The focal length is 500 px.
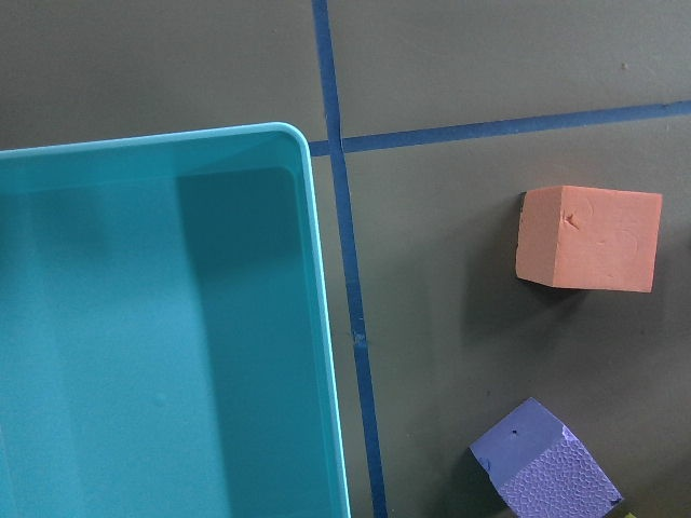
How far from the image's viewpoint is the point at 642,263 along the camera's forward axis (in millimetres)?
301

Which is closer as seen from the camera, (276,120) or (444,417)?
(276,120)

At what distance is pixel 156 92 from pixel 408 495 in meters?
0.33

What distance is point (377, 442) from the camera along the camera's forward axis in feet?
1.19

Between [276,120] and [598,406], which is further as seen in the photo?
[598,406]

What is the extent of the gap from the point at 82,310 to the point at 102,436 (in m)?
0.09

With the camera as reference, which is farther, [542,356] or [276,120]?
[542,356]

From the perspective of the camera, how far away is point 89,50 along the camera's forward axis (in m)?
0.32

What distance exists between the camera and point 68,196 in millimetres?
329

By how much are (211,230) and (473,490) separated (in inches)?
10.51

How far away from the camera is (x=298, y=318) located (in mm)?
348

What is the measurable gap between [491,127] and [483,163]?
25 mm

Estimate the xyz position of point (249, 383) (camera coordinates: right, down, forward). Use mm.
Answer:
(-67, 85, 350)

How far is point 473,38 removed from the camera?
33.9 centimetres

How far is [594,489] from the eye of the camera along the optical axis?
31.3 cm

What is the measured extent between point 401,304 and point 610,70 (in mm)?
219

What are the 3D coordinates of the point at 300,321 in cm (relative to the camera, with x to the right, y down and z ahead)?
(-3.1, 4.1, 34.8)

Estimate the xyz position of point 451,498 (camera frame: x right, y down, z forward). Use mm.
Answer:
(78, 174, 370)

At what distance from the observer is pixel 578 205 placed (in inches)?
11.65

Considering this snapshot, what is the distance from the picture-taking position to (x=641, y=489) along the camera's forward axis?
14.97 inches

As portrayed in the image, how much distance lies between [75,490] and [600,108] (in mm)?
453
